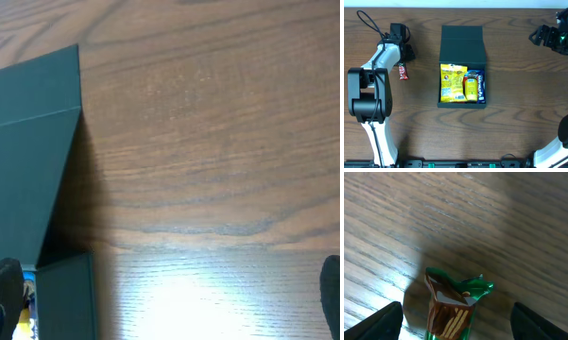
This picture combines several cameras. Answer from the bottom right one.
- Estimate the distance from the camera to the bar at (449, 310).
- 78 millimeters.
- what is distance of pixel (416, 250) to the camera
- I'd estimate 98 millimeters.
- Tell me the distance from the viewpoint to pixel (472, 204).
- I'd estimate 96 millimeters.
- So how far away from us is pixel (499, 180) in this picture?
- About 94 millimeters from the camera.
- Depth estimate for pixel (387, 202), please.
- Close to 97 millimeters.
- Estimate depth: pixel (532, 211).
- 95 millimeters from the camera.
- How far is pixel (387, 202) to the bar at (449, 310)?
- It comes to 77 millimeters.
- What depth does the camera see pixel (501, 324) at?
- Roughly 100 millimeters from the viewpoint.
